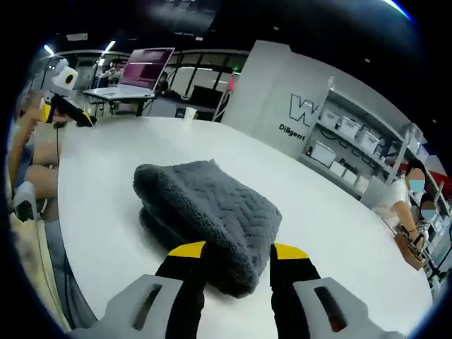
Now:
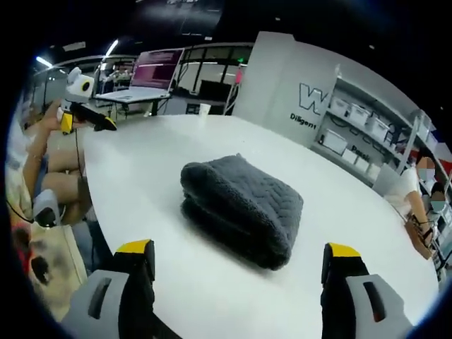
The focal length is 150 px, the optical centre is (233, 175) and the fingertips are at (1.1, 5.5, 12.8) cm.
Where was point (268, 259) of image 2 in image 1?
[228, 285]
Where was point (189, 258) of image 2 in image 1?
[140, 274]
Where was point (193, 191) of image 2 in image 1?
[146, 197]
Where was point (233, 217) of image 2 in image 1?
[186, 233]
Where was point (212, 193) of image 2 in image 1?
[163, 201]
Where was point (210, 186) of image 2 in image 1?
[161, 193]
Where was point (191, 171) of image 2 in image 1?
[142, 174]
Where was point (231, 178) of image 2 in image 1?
[196, 185]
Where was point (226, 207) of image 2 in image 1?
[178, 219]
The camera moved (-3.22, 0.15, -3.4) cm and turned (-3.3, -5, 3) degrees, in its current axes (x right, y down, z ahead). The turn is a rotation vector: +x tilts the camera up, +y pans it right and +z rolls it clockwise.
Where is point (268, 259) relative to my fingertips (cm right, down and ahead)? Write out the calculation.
Same point in image 1: (228, 285)
Lens distortion: too large to triangulate
Depth by eye ≈ 16.8 cm
Right of the camera ≈ 4.4 cm
Down from the camera ≈ 10.8 cm
Offset = (right, down, depth) - fingertips = (4.4, 10.8, 16.8) - (1.1, 5.5, 12.8) = (3.3, 5.3, 4.0) cm
Would the fingertips close on that exact spot? no
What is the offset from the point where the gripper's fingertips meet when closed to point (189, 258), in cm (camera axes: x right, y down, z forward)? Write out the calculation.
Same point in image 1: (140, 274)
Lens distortion: too large to triangulate
Depth by eye ≈ 16.8 cm
Right of the camera ≈ -5.8 cm
Down from the camera ≈ 10.8 cm
Offset = (right, down, depth) - fingertips = (-5.8, 10.8, 16.8) - (1.1, 5.5, 12.8) = (-6.9, 5.3, 4.0) cm
Would the fingertips close on that exact spot? no
